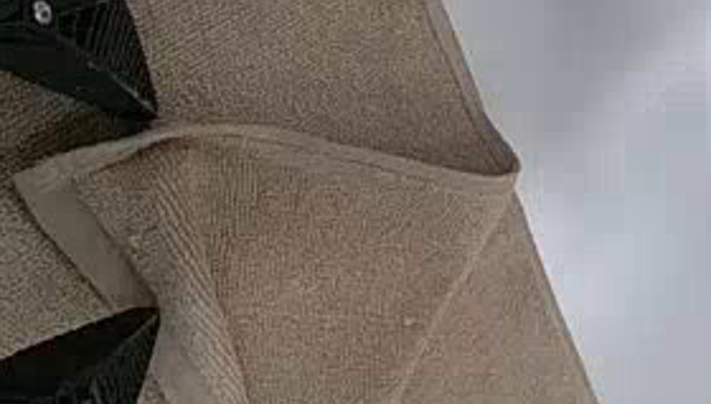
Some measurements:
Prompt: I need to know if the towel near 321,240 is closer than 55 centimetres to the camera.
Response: Yes

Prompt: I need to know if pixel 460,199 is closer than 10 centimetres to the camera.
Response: No

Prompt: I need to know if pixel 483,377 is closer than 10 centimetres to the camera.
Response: No

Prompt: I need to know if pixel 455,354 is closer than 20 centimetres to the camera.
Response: No

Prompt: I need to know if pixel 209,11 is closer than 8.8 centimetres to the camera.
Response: No

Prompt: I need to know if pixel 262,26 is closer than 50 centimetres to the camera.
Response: Yes

